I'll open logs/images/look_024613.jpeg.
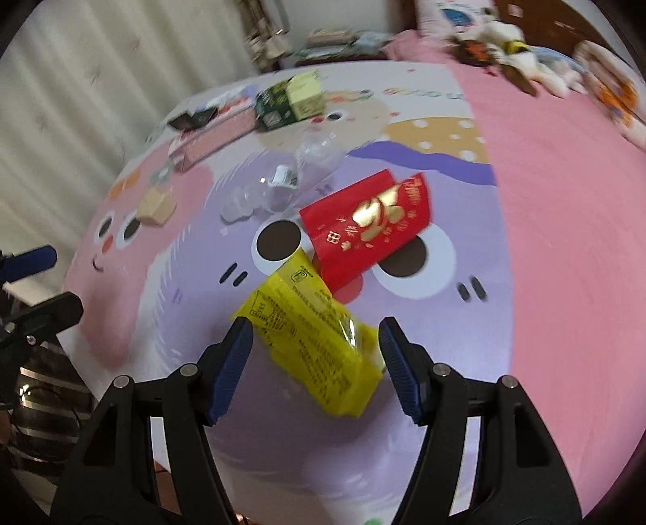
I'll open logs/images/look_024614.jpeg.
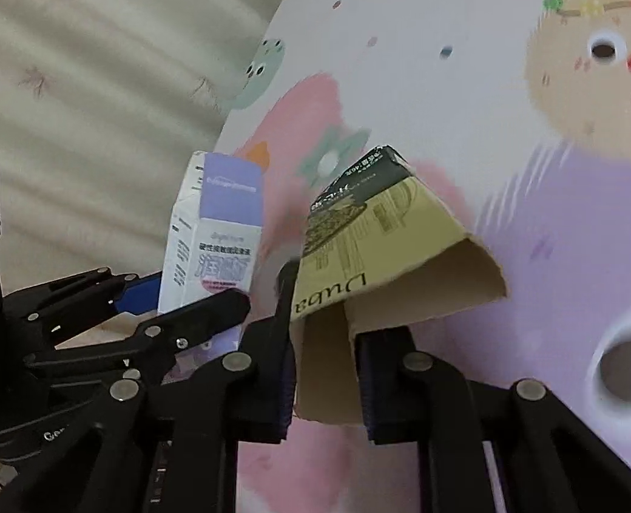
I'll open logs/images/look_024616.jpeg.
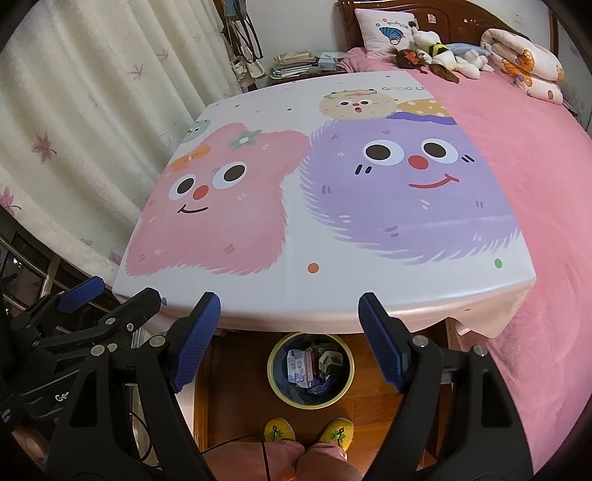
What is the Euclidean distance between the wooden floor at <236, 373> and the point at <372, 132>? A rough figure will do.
94 cm

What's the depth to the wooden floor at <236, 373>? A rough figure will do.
77 cm

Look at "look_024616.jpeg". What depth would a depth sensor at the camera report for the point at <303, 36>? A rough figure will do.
111 cm

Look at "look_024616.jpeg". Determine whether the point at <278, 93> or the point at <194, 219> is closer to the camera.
the point at <194, 219>

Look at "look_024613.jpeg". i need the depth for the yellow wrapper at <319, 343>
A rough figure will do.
13 cm

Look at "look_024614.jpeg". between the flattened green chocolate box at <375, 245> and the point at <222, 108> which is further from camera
the point at <222, 108>

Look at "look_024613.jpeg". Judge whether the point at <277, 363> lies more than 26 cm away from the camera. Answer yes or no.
no

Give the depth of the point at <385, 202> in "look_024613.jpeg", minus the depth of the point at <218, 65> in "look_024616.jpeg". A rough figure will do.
-69 cm

